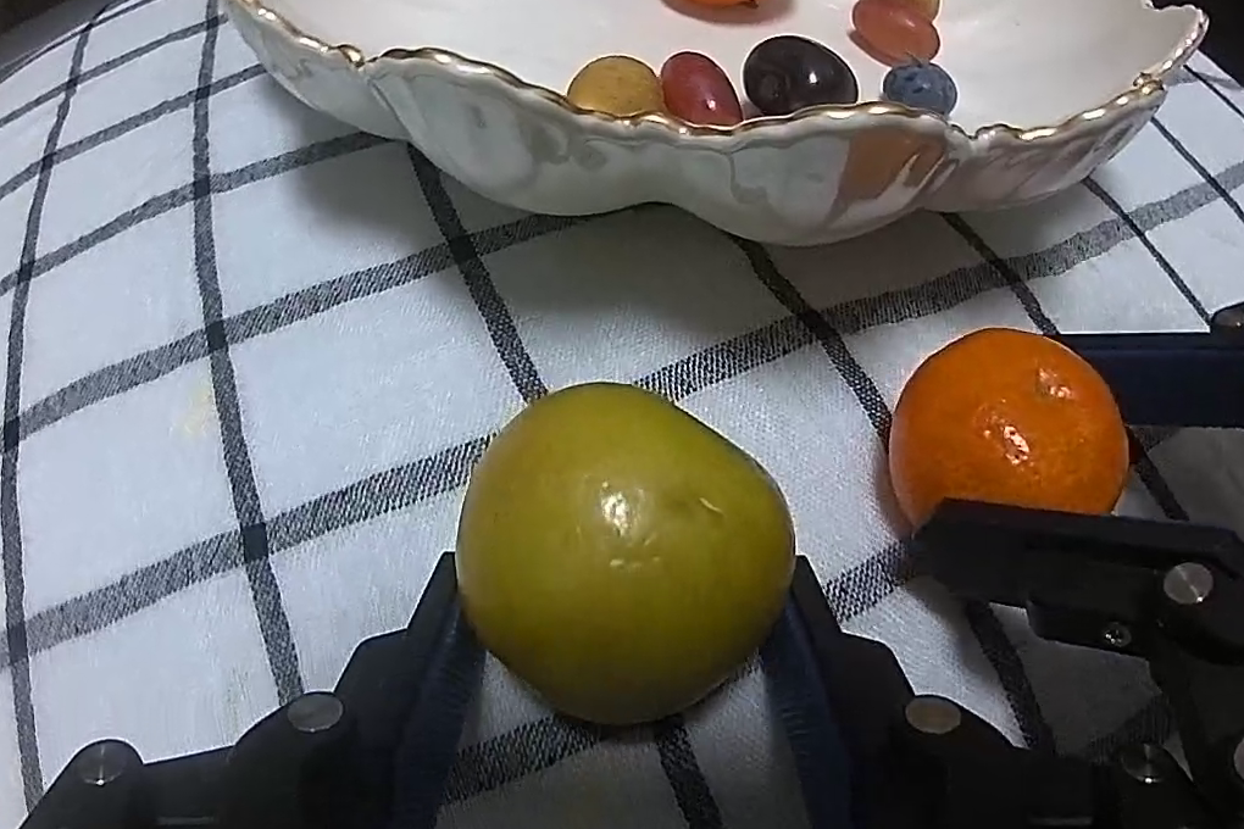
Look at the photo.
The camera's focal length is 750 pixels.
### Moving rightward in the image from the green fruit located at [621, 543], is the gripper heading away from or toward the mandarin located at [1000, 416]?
toward

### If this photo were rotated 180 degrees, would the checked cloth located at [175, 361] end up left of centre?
no

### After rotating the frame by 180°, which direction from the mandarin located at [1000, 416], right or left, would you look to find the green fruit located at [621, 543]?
right

